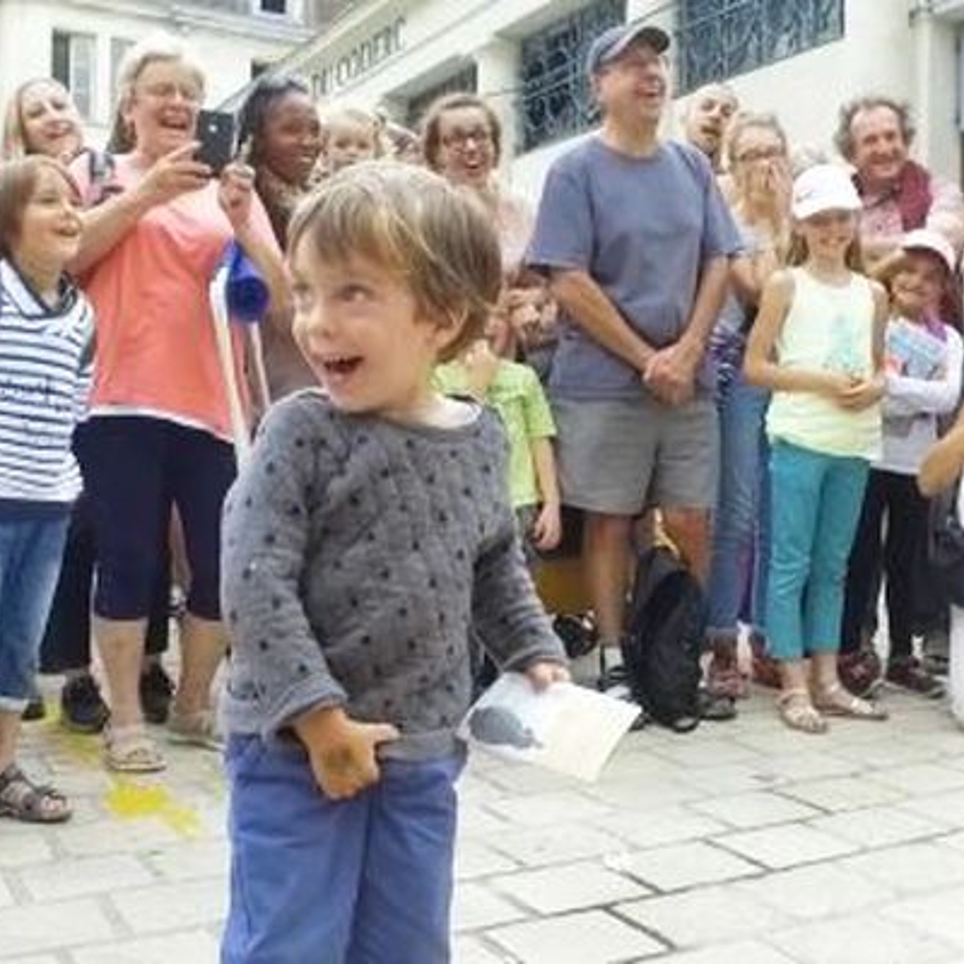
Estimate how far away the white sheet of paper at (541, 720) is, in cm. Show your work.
Opposite edges: (475, 700), (619, 743)
Real size ~ 20.2 cm
Apparent size = sqrt((619 - 475)**2 + (743 - 700)**2) = 150 px
Focal length ~ 1430 px
Depth = focal length * real size / apparent size = 1430 * 20.2 / 150 = 192.6 cm
